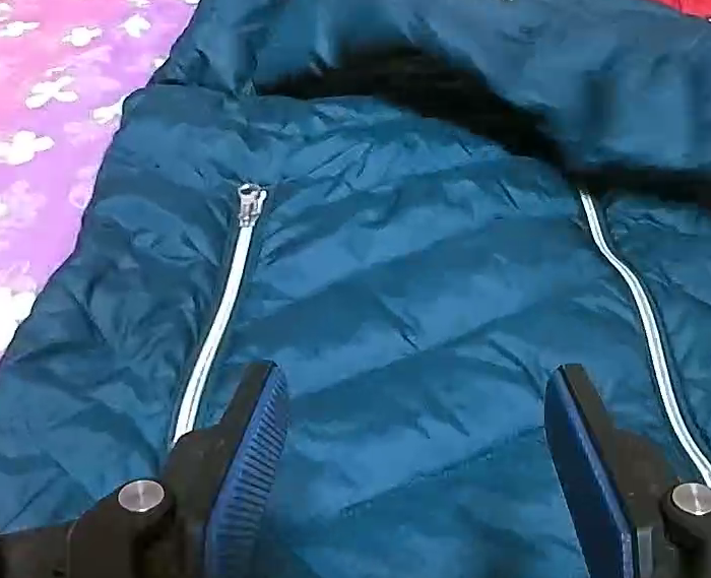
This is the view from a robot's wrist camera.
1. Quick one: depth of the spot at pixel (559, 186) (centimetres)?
The spot at pixel (559, 186) sits about 31.5 cm away.
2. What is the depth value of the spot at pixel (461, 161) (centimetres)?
About 32.0 cm from the camera.
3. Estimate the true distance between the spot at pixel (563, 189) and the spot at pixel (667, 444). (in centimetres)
About 15.7 cm apart.
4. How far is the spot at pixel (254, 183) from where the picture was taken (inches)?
Around 12.2 in.
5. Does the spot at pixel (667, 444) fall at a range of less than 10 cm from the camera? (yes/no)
No.
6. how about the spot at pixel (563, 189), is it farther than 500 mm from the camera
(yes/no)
No.
